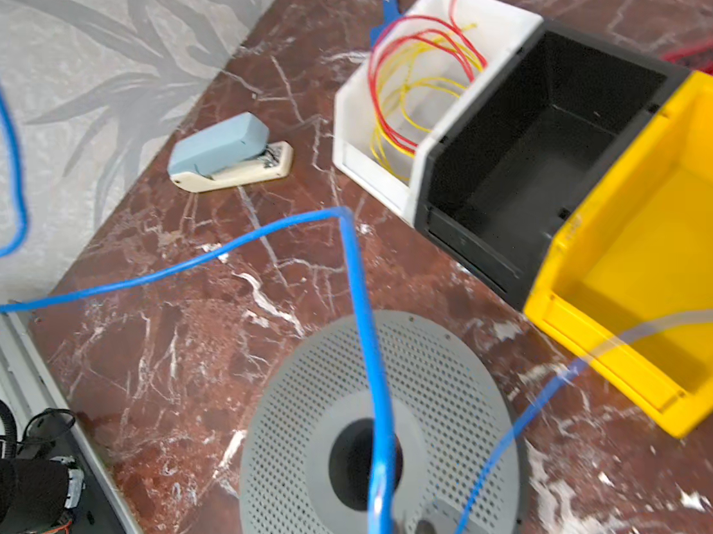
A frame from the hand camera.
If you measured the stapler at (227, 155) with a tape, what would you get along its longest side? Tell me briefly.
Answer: Around 13.0 centimeters long.
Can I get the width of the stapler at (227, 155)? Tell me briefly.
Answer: Best guess: 7.3 centimeters.
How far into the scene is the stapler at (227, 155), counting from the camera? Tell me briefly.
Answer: Looks like 48.1 centimeters.
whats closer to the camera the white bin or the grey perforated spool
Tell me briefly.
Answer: Looks like the grey perforated spool.
